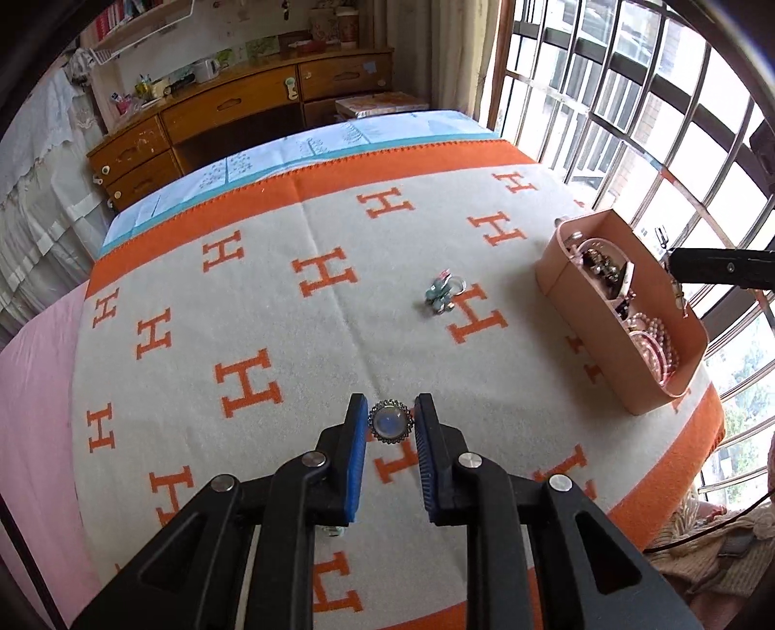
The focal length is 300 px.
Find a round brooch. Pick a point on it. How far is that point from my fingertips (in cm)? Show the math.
Where the fingertips would meet: pixel (385, 406), depth ≈ 13.1 cm
Round brooch: pixel (389, 423), depth ≈ 12.3 cm
Ahead = object depth - fingertip depth = 12.3 - 13.1 = -0.8 cm
Right of the fingertips ≈ 0.2 cm
Down from the fingertips ≈ 0.6 cm
Distance = √(ahead² + right² + down²) = √((-0.8)² + 0.2² + 0.6²) = 1.0 cm
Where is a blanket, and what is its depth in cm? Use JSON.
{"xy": [271, 291], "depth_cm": 23.3}
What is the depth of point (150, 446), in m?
0.165
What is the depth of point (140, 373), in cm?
19.4
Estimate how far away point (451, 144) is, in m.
0.362
